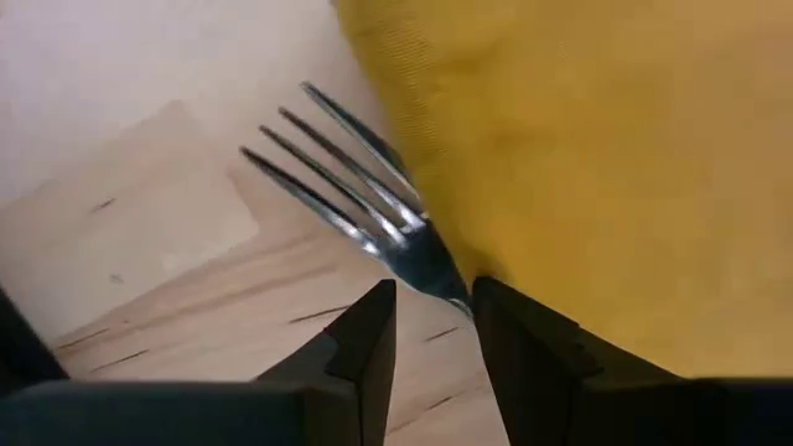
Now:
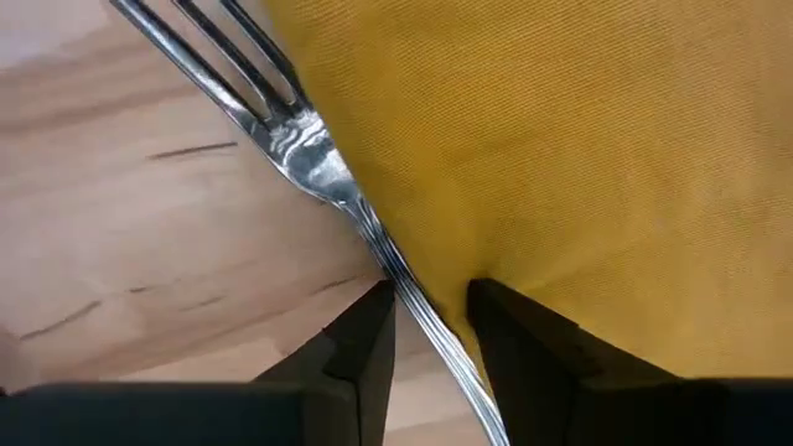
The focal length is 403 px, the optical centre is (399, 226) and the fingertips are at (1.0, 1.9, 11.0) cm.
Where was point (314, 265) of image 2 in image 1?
[433, 385]
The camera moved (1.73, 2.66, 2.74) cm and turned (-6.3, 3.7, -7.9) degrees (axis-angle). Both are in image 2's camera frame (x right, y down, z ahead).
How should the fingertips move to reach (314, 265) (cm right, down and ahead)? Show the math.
Same point in image 1: (433, 385)
Lens distortion: small
With the camera's turn undone = (433, 385) rotated by (6.3, -3.7, 7.9) degrees = (388, 337)
Parallax in x = 388 - 314 = 74 px
Pixels from centre = 388 - 399 = -11 px
Depth = (focal length * move right - pixels from centre * move ahead) / parallax = (403 * 1.73 - (-11) * 2.74) / 74 = (697.19 - (-30.14)) / 74 = 727.33 / 74 = 9.8 cm
Right of the camera = (x - centre x) * depth / focal length = (314 - 399) * 9.8 / 403 = -2.1 cm
Down from the camera = (y - centre y) * depth / focal length = (265 - 226) * 9.8 / 403 = 0.9 cm
From the fingertips = (right, down, depth) - fingertips = (-2.1, 0.9, 9.8) - (1.0, 1.9, 11.0) = (-3.1, -1.0, -1.2) cm
Would closing now pinch that exact spot? maybe
